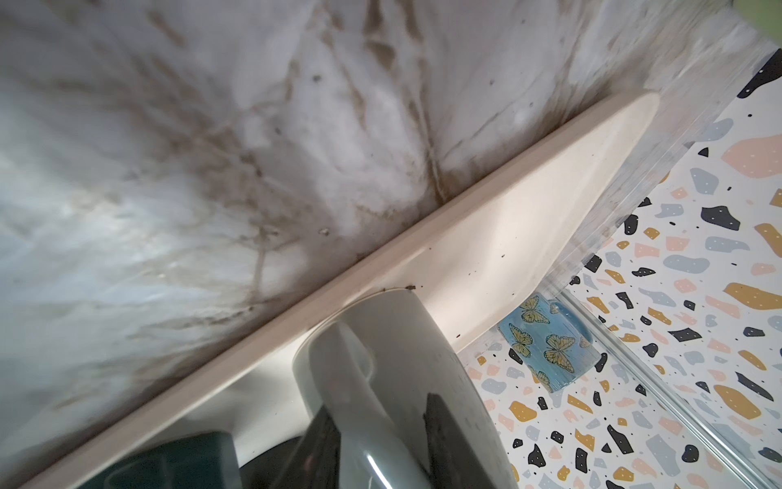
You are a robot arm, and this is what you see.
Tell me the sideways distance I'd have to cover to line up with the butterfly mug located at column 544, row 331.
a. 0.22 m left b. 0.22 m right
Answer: b
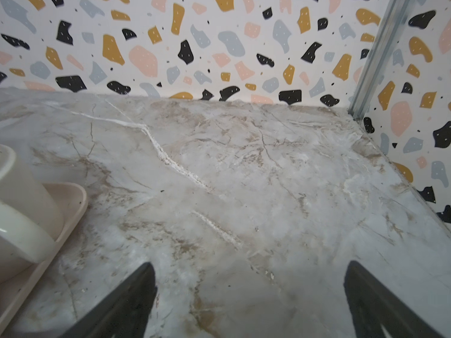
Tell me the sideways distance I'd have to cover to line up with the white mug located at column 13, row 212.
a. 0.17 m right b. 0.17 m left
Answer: b
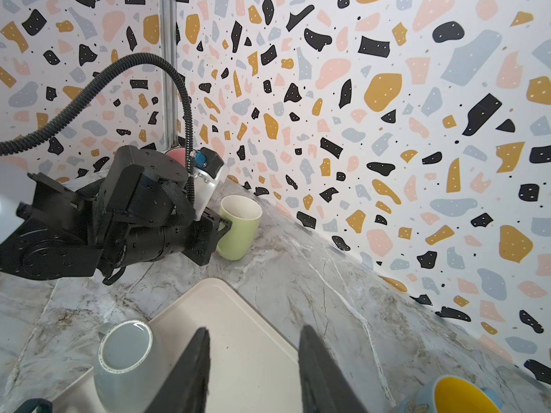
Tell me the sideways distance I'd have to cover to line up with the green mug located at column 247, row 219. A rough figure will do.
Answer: 0.02 m left
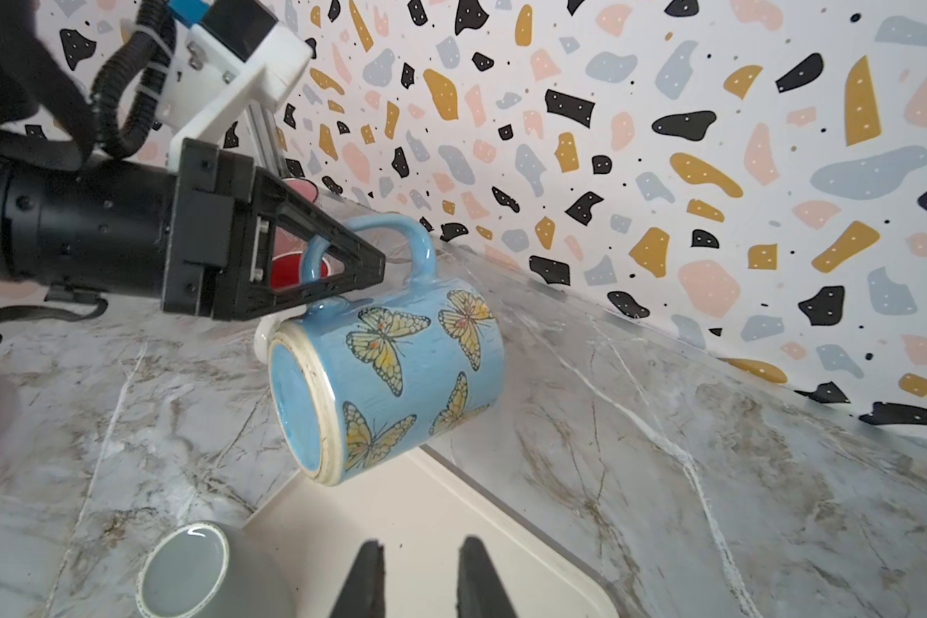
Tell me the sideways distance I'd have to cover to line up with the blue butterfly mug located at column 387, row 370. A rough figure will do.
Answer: 0.02 m left
